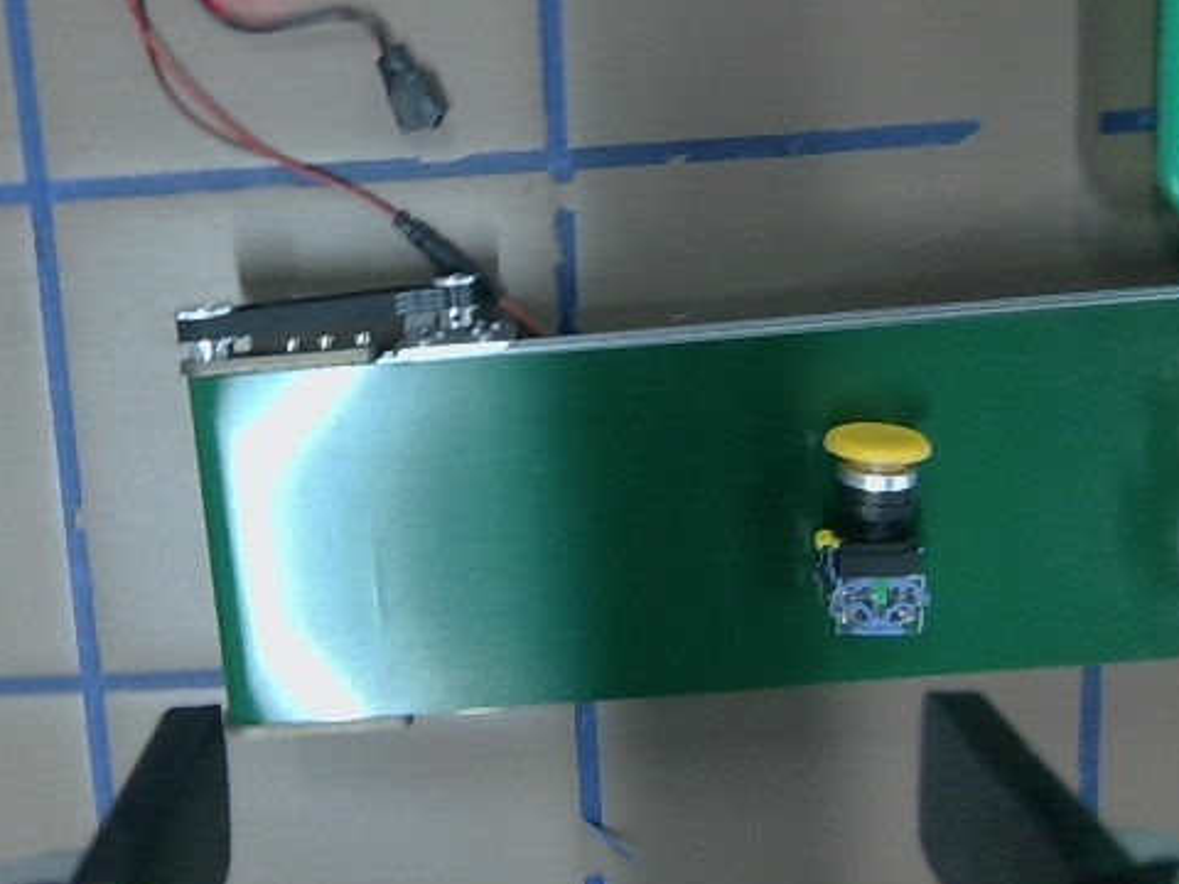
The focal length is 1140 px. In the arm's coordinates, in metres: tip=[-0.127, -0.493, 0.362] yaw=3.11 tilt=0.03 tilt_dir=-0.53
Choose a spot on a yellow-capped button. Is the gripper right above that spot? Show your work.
Yellow-capped button: at (865, 445)
Going straight down, the gripper lands at: (531, 386)
Gap right in the image ≈ 0.128 m
Gap up in the image ≈ -0.023 m
Image right, in the arm's axes = (cos(yaw), sin(yaw)) = (cos(3.11), sin(3.11)) = (-1.000, 0.032)
Image up, in the arm's axes = (-sin(yaw), cos(yaw)) = (-0.032, -1.000)
Move = gap right × image right + gap up × image up = 0.128 × (-1.000, 0.032) + (-0.023) × (-0.032, -1.000) = (-0.127, 0.027) m
Goal = tip + move = (-0.127, -0.493) + (-0.127, 0.027) = (-0.254, -0.466) m
Length of the move = √((-0.127)² + 0.027²) = 0.130 m
Lined up (within 0.02 m)? 0.130 ≥ 0.02, so no
